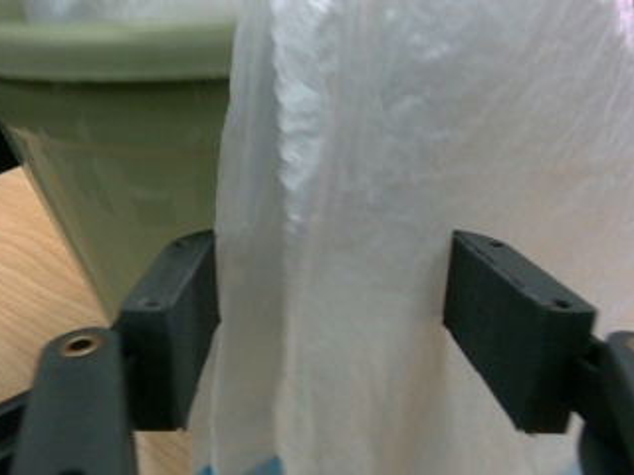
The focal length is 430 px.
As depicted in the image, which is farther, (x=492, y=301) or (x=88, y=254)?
(x=88, y=254)

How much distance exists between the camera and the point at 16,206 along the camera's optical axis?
41.3 centimetres

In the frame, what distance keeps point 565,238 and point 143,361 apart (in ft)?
0.405

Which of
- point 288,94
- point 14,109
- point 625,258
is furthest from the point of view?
point 625,258

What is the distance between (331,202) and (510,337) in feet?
0.137

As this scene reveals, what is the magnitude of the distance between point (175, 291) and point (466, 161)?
7.1cm

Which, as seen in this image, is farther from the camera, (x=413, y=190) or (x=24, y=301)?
(x=24, y=301)

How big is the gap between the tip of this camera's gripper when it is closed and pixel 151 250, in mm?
56

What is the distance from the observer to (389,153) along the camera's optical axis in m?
0.093

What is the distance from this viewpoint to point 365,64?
8.8 cm

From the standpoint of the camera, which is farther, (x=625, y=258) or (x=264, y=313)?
(x=625, y=258)

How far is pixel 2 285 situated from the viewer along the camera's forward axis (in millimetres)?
316

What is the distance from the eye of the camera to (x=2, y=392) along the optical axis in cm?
24.0

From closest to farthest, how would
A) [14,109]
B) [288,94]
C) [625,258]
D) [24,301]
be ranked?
[288,94] → [14,109] → [625,258] → [24,301]

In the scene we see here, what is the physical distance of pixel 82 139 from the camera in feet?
0.358

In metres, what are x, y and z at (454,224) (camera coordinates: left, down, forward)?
(-0.033, -0.003, 0.105)

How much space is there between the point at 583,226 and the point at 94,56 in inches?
5.51

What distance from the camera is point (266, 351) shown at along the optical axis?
99mm

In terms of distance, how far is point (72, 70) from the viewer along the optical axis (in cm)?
8.7

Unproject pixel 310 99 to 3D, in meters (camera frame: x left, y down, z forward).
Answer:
(0.001, -0.027, 0.085)

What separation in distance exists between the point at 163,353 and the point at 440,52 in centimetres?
8.2

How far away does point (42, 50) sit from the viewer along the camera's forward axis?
3.40 inches

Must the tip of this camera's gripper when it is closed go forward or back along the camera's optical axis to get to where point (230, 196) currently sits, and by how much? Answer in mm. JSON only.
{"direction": "back", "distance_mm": 24}

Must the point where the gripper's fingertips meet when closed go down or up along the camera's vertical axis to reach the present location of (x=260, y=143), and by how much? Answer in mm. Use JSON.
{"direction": "up", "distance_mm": 25}

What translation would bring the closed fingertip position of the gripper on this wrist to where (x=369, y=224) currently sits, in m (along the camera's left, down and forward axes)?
(-0.009, -0.009, -0.018)

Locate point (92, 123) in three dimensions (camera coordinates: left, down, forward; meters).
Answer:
(0.056, -0.028, 0.104)
